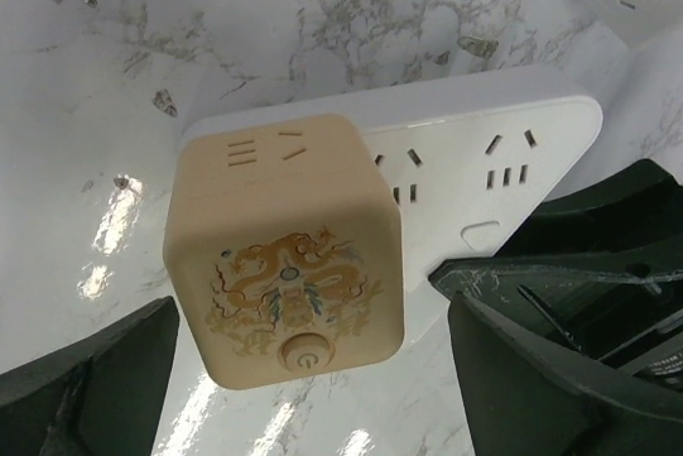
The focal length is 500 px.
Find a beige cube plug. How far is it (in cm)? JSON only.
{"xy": [282, 245], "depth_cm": 11.4}
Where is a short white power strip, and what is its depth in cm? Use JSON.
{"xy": [474, 148], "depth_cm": 16.8}
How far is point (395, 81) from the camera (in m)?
0.22
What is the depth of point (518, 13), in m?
0.23
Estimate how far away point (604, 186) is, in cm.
24.1
